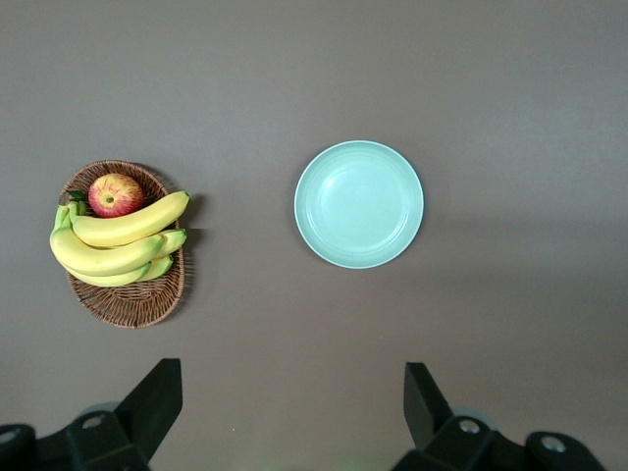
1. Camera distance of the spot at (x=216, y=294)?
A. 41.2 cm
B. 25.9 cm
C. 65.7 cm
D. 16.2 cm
C. 65.7 cm
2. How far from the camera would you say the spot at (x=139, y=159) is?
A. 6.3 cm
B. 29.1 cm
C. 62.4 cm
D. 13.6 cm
C. 62.4 cm
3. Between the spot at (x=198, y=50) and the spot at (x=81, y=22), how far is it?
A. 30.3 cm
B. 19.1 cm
B. 19.1 cm
